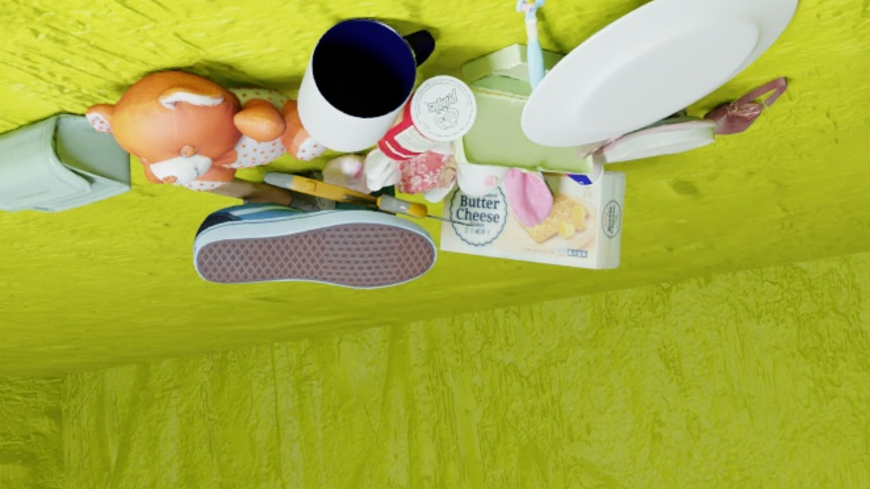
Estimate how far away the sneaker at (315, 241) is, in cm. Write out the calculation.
Opposite edges: (192, 244), (437, 251)
Physical size across the view ~ 24.9 cm
Size in pixels = sqrt((437 - 192)**2 + (251 - 244)**2) = 245 px
Focal length ~ 1210 px
Depth = focal length * physical size / size in pixels = 1210 * 24.9 / 245 = 123.0 cm
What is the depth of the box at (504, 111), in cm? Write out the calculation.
Opposite edges: (462, 147), (595, 147)
Physical size across the view ~ 12.0 cm
Size in pixels = 595 - 462 = 133 px
Depth = focal length * physical size / size in pixels = 1210 * 12.0 / 133 = 109.2 cm
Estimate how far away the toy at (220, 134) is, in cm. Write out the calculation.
Opposite edges: (94, 106), (308, 158)
Physical size across the view ~ 18.0 cm
Size in pixels = sqrt((308 - 94)**2 + (158 - 106)**2) = 220 px
Depth = focal length * physical size / size in pixels = 1210 * 18.0 / 220 = 99.0 cm
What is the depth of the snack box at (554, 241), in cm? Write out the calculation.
Opposite edges: (444, 207), (622, 222)
Physical size across the view ~ 19.9 cm
Size in pixels = sqrt((622 - 444)**2 + (222 - 207)**2) = 179 px
Depth = focal length * physical size / size in pixels = 1210 * 19.9 / 179 = 134.5 cm
